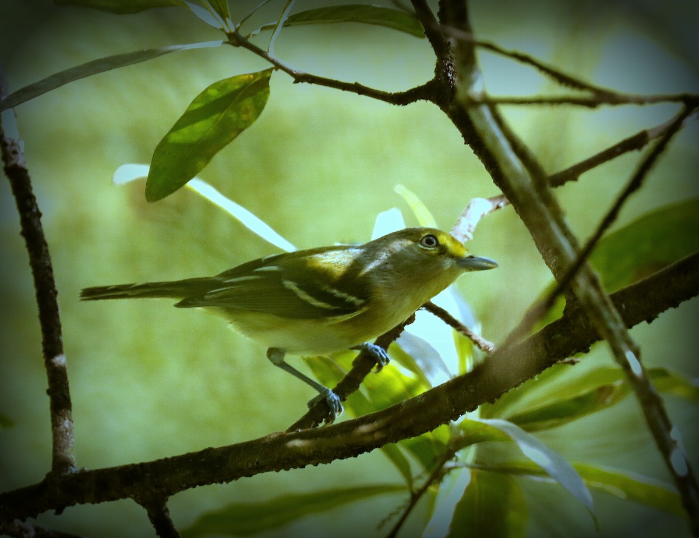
[request] Longest side of the bird seen at (x=321, y=294) — how long?
[reply] In the real world, the longest dimension of the bird seen at (x=321, y=294) is about 13.3 cm.
[request] Could you estimate how far the diagonal branch seen at (x=334, y=83) is from the camera?
[reply] The photo places the diagonal branch seen at (x=334, y=83) at a depth of 20.2 cm.
[request] Between the green leaf seen at (x=610, y=483) and the bird seen at (x=321, y=294), which is nearer the lens?
[reply] Measured from the camera, the closer of the bird seen at (x=321, y=294) and the green leaf seen at (x=610, y=483) is the green leaf.
[request] What's the depth to the sunlit leaf seen at (x=278, y=511)?
[reply] Seen from the camera, the sunlit leaf seen at (x=278, y=511) lies at a depth of 25.4 cm.
